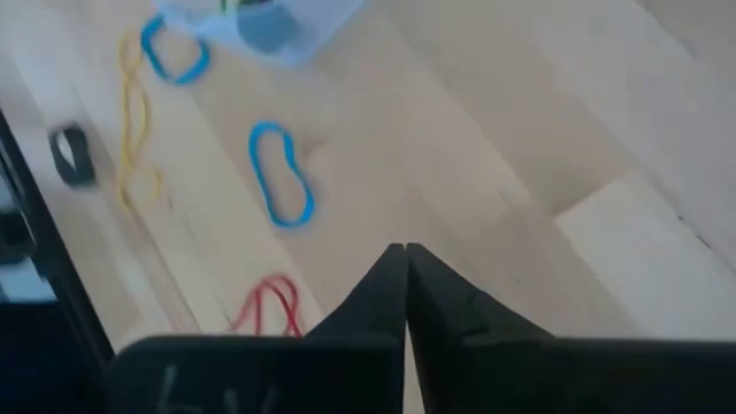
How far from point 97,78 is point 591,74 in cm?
36.4

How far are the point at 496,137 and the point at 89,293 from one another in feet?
1.117

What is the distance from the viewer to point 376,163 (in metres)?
0.224

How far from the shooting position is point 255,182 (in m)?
0.253

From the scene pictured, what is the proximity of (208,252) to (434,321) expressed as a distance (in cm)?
23.2

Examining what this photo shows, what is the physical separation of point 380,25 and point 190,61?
5.82 inches

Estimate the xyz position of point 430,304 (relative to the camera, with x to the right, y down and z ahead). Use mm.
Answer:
(13, 19, 75)

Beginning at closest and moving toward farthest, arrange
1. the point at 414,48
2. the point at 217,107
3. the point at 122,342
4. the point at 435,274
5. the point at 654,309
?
the point at 435,274, the point at 654,309, the point at 414,48, the point at 217,107, the point at 122,342

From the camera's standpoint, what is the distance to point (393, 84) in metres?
0.221

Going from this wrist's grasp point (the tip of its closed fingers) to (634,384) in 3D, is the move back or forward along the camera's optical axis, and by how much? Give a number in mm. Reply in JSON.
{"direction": "back", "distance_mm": 74}

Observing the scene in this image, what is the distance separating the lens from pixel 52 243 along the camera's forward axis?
325mm

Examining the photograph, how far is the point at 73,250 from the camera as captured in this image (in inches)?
12.53

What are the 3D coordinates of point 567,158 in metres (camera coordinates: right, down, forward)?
(0.102, -0.025, 0.189)

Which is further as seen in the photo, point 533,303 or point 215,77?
point 215,77

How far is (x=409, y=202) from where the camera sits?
8.52 inches

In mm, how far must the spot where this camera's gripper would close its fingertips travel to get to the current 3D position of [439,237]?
106

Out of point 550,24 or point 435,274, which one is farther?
point 550,24

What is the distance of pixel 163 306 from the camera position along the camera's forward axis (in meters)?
0.281

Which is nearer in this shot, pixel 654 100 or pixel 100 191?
pixel 654 100

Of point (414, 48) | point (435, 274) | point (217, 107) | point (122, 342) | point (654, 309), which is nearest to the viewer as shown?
point (435, 274)

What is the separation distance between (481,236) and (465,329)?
0.149m

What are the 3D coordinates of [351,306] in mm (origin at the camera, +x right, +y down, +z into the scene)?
(-3, 18, 67)

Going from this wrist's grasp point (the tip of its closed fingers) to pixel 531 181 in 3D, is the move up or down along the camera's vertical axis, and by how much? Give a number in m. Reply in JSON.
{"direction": "up", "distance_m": 0.032}

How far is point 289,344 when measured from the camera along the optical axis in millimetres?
35

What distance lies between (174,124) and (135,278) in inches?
4.91

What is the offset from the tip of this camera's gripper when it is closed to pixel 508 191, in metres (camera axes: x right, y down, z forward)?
(0.065, -0.027, 0.089)

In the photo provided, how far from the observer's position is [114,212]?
0.988 feet
